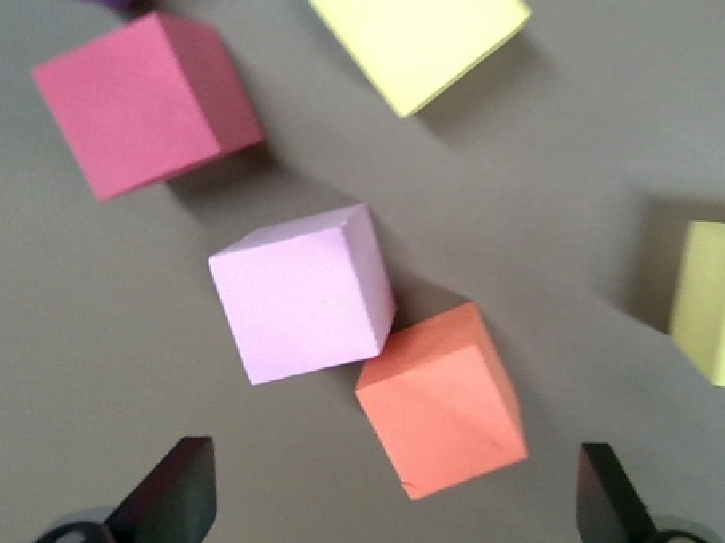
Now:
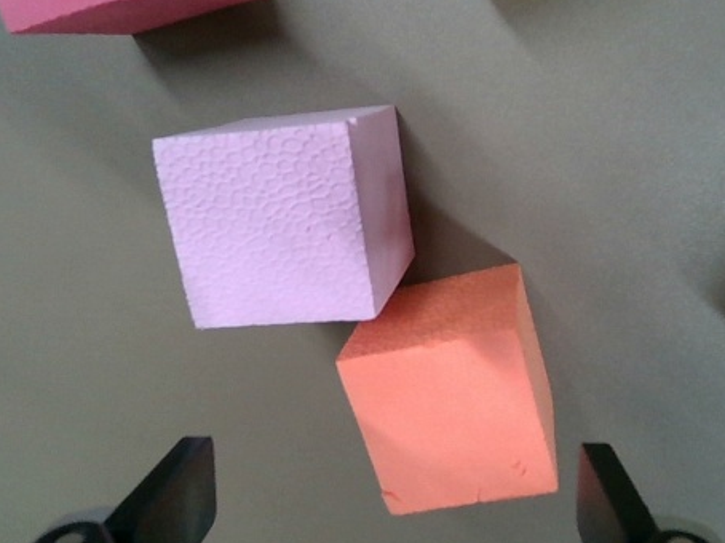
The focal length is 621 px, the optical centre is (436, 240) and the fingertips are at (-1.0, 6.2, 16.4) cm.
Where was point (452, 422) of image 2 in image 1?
[444, 421]
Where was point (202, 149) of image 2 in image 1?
[244, 259]
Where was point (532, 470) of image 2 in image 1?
[507, 445]
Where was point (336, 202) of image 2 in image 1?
[340, 280]
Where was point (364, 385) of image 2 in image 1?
[377, 405]
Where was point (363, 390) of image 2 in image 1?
[377, 408]
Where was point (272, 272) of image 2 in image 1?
[303, 335]
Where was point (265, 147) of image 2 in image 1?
[288, 251]
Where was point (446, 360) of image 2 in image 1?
[432, 377]
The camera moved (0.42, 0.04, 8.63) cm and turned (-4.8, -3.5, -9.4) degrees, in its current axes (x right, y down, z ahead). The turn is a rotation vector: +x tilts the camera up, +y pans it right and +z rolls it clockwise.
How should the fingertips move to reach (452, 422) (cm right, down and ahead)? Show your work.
In image 1: (444, 421)
Lens distortion: small
With the camera's turn undone = (444, 421) rotated by (4.8, 3.5, 9.4) degrees = (456, 368)
Disparity in y = 368 - 422 = -54 px
Pixels from centre = 368 - 240 = 128 px
Depth = (focal length * move down - pixels from centre * move ahead) / disparity = (621 * 0.04 - 128 * 8.63) / (-54) = (24.84 - 1104.64) / (-54) = -1079.8 / (-54) = 20.0 cm
Right of the camera = (x - centre x) * depth / focal length = (452 - 436) * 20.0 / 621 = 0.5 cm
Down from the camera = (y - centre y) * depth / focal length = (422 - 240) * 20.0 / 621 = 5.9 cm
Offset = (right, down, depth) - fingertips = (0.5, 5.9, 20.0) - (-1.0, 6.2, 16.4) = (1.5, -0.3, 3.6) cm
Is that point where the fingertips would close? no
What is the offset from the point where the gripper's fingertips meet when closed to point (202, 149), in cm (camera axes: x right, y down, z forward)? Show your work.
In image 1: (244, 259)
Lens distortion: small
With the camera's turn undone = (244, 259) rotated by (4.8, 3.5, 9.4) degrees = (288, 179)
Disparity in x = 288 - 202 = 86 px
Pixels from centre = 288 - 436 = -148 px
Depth = (focal length * move right - pixels from centre * move ahead) / disparity = (621 * 0.42 - (-148) * 8.63) / 86 = (260.82 - (-1277.24)) / 86 = 1538.06 / 86 = 17.9 cm
Right of the camera = (x - centre x) * depth / focal length = (202 - 436) * 17.9 / 621 = -6.7 cm
Down from the camera = (y - centre y) * depth / focal length = (149 - 240) * 17.9 / 621 = -2.6 cm
Offset = (right, down, depth) - fingertips = (-6.7, -2.6, 17.9) - (-1.0, 6.2, 16.4) = (-5.7, -8.8, 1.5) cm
Is that point where the fingertips would close? no
